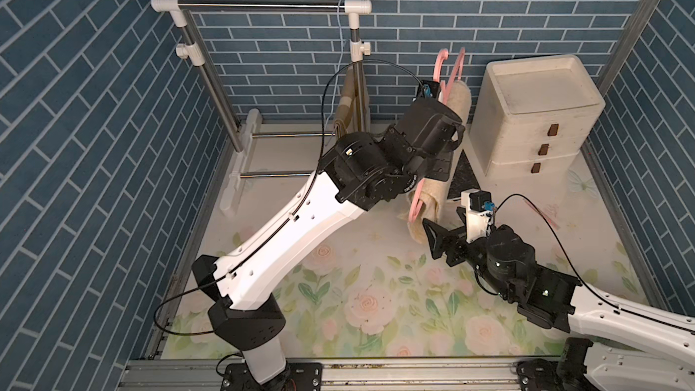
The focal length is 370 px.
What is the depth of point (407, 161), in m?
0.441
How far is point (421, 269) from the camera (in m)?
0.910
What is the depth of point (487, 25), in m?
0.997
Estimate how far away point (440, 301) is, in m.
0.860
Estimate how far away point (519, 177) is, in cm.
108.4
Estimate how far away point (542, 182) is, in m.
1.078
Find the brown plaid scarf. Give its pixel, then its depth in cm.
(355, 101), 93.9 cm
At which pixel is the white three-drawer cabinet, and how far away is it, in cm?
(532, 117), 90.9 cm
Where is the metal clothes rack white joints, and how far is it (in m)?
(243, 141), 1.129 m
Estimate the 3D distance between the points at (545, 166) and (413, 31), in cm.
54.2
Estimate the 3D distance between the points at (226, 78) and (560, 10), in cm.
98.0
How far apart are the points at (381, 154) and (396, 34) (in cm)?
67.6
